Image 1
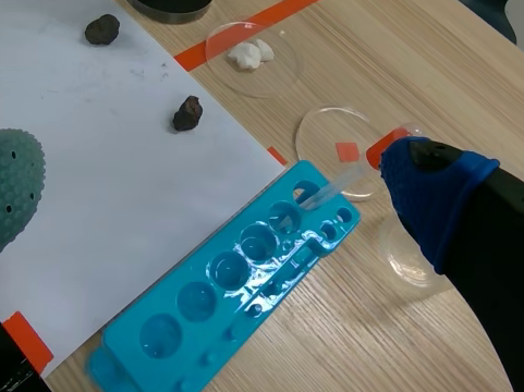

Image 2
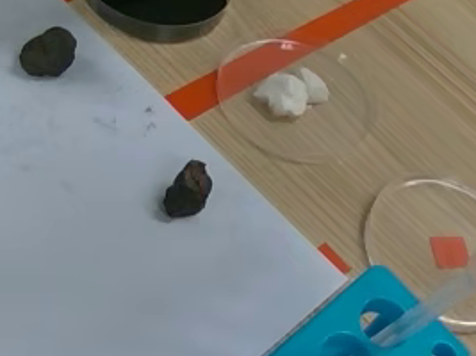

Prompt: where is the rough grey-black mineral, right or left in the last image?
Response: left

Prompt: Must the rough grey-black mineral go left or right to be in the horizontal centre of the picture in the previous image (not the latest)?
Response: right

